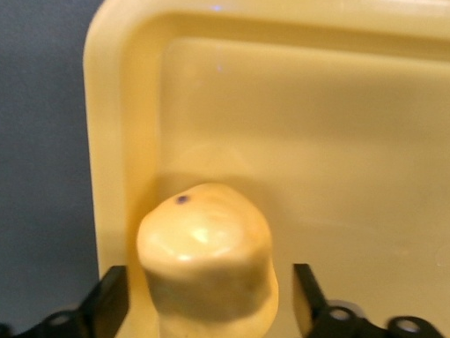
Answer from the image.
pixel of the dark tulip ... not in the image
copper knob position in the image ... copper knob not found
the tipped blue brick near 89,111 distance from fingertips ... not found
the tray near 372,123 distance along gripper axis ... 15 millimeters
the yellow-tan potato near 209,261 vertical alignment error from the gripper's centerline, hand camera ... up 22 millimeters
